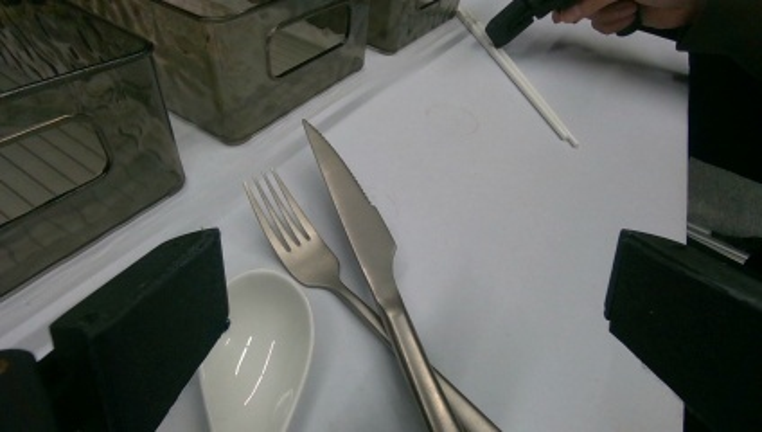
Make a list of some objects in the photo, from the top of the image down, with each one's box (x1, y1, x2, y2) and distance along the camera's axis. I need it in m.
- transparent gray plastic bin: [0, 0, 185, 297], 0.221 m
- transparent gray plastic bin: [70, 0, 368, 144], 0.209 m
- silver metal knife: [304, 121, 460, 432], 0.185 m
- silver metal fork: [244, 171, 500, 432], 0.193 m
- white ceramic spoon: [199, 270, 315, 432], 0.153 m

